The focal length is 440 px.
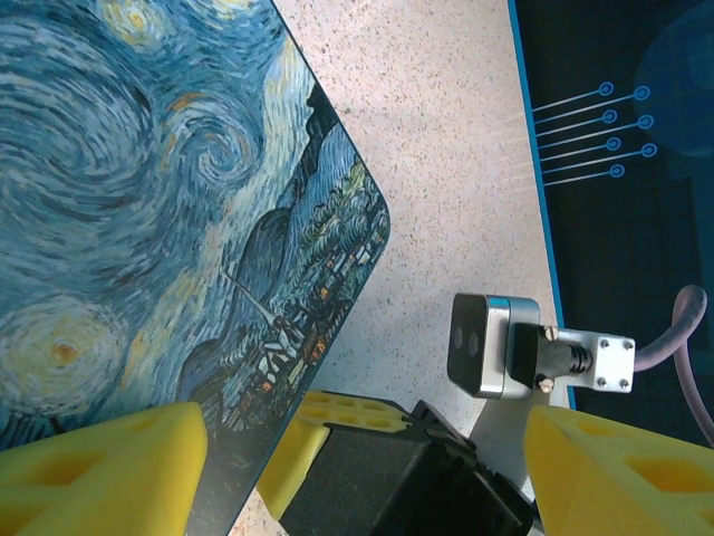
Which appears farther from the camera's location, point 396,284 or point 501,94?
point 501,94

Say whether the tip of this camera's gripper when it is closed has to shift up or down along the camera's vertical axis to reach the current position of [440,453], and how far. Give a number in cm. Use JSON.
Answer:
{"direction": "down", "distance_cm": 3.3}

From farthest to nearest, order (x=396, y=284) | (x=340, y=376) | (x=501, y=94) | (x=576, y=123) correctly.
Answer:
1. (x=576, y=123)
2. (x=501, y=94)
3. (x=396, y=284)
4. (x=340, y=376)

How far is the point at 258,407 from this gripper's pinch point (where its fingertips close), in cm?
3.8

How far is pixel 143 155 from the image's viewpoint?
0.327 feet

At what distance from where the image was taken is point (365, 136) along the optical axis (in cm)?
29.7

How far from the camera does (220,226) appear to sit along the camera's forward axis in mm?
114

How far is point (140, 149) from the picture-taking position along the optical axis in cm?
9.9

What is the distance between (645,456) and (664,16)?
2.181ft

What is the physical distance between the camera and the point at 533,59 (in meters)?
0.630

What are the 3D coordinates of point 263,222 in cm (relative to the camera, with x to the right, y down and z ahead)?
(-2.7, -1.3, 12.5)

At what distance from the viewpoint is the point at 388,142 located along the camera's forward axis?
1.044 feet

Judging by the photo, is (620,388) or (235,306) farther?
(620,388)

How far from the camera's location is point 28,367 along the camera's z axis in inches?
3.15

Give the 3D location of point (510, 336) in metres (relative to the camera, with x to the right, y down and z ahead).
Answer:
(0.059, 0.027, 0.167)

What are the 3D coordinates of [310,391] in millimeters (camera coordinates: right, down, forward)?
(-20, 53, 187)

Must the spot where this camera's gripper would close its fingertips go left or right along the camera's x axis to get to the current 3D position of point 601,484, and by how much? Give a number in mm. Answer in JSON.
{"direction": "right", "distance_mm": 36}

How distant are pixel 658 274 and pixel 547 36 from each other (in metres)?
0.367

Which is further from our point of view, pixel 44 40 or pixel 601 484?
pixel 44 40

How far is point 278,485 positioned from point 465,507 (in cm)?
6.7

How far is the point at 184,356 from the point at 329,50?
0.235m

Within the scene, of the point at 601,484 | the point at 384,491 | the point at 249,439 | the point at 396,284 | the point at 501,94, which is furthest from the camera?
the point at 501,94

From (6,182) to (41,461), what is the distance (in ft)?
0.164

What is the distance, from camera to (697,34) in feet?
1.695

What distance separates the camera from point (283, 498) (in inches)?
5.77

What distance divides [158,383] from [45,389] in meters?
0.022

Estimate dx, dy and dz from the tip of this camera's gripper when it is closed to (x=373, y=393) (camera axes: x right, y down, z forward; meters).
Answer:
(0.009, 0.046, 0.184)
